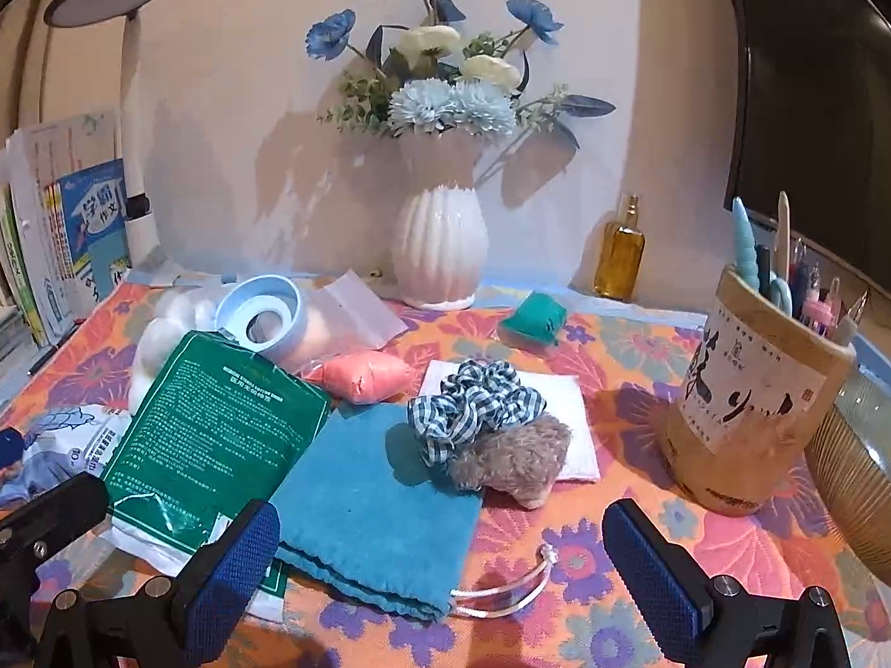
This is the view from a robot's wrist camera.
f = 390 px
> To be centred horizontally in the shot, must the green packet move to the right or to the left?
right
> Judging by depth from the camera, is the blue tape roll farther or closer than the checked scrunchie?
farther
> Should the blue tape roll be moved right or left so that it lands in the horizontal middle of the photo?
right
> To reach the pen holder at (754,399), which vertical direction in the picture must the teal drawstring pouch travel?
up
> Tell me whether the green packet is left or right of the checked scrunchie in the image.
left
> Taking the blue tape roll as the reference, is the green packet farther or closer from the camera's point of view?
closer
> Given that the pen holder at (754,399) won't move, must the green packet go left or right to reach it?
right
